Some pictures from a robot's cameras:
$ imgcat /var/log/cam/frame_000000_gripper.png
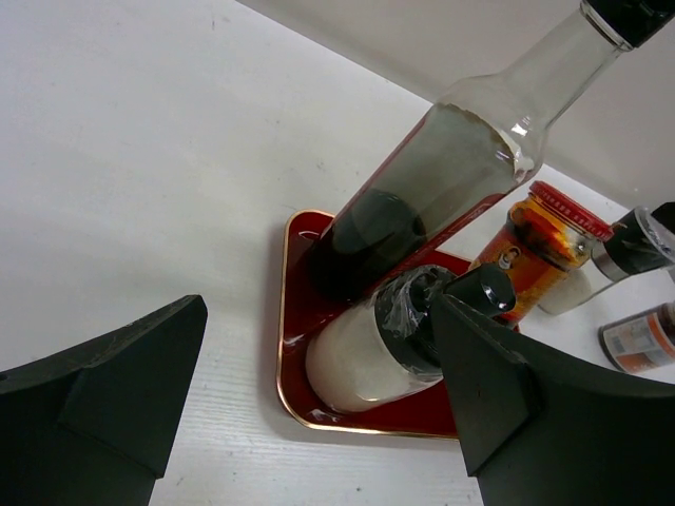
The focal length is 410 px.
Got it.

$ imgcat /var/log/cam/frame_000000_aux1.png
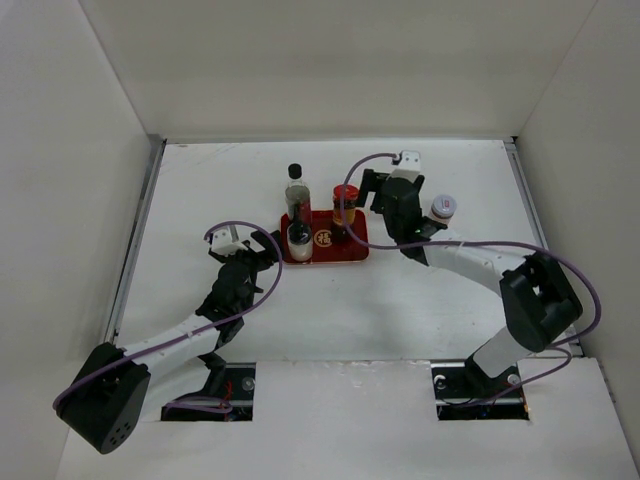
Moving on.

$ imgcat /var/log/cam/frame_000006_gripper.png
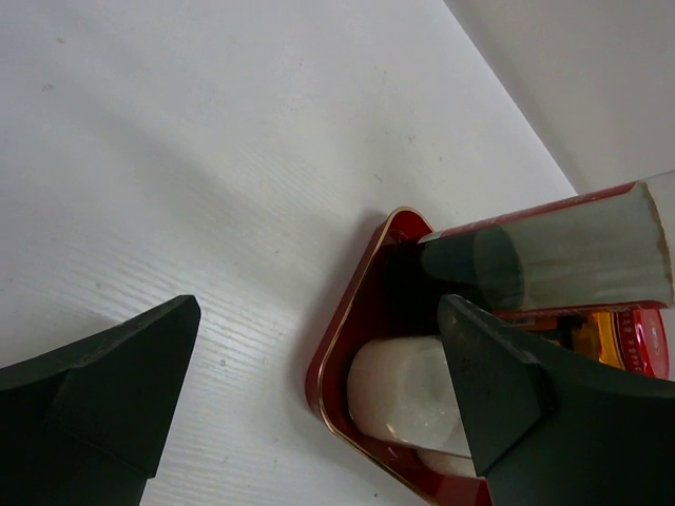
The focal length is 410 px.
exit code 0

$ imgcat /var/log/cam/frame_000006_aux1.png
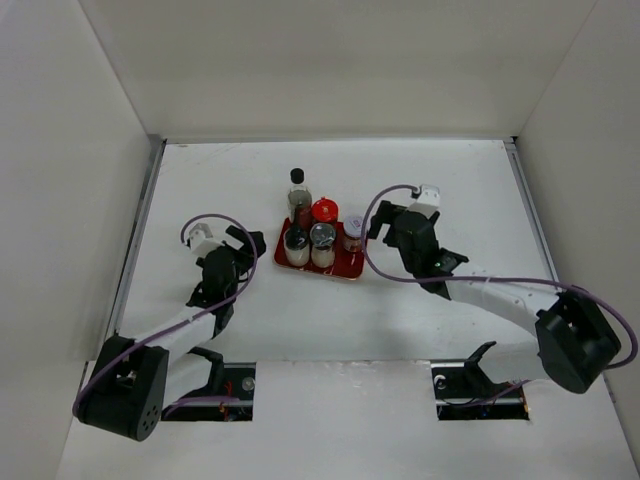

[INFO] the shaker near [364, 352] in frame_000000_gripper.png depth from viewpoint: 9.0 in
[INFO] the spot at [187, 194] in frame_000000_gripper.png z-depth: 12.2 in
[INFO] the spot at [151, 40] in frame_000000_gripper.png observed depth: 14.6 in
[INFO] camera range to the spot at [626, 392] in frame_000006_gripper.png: 2.4 in
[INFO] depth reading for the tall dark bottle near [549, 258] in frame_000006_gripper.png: 8.4 in
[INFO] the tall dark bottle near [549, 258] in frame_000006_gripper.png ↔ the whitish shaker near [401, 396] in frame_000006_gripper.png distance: 4.3 in
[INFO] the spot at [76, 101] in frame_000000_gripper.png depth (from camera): 11.9 in
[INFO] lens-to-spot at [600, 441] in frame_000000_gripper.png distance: 2.3 in
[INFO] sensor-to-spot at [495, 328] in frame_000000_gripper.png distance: 4.2 in
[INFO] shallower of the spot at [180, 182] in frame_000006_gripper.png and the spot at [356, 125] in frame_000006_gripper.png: The spot at [180, 182] in frame_000006_gripper.png
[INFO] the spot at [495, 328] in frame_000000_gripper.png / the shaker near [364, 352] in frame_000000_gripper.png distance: 5.1 in
